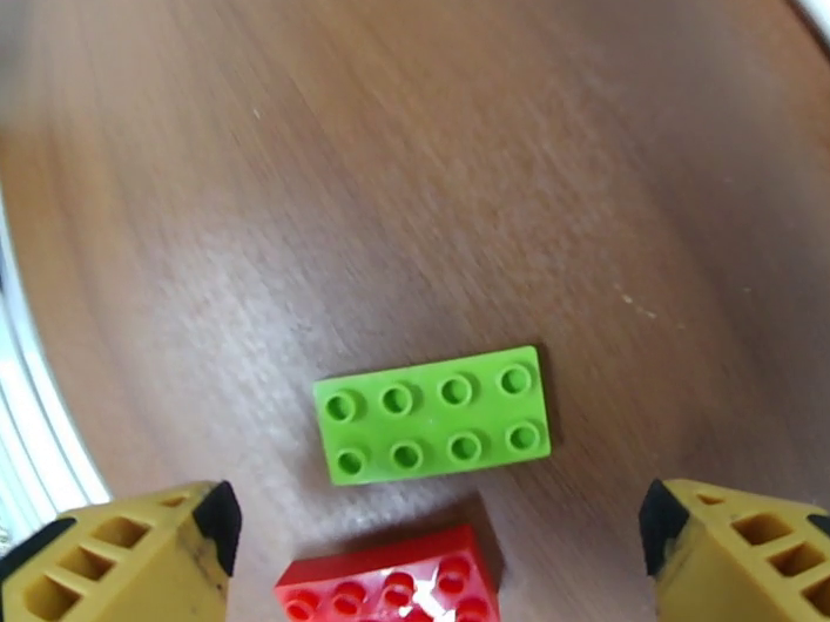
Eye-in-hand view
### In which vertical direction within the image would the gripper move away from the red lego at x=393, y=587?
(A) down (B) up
(B)

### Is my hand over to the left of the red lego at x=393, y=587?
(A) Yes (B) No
(B)

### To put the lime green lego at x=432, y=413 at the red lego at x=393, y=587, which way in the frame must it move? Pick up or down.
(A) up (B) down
(B)

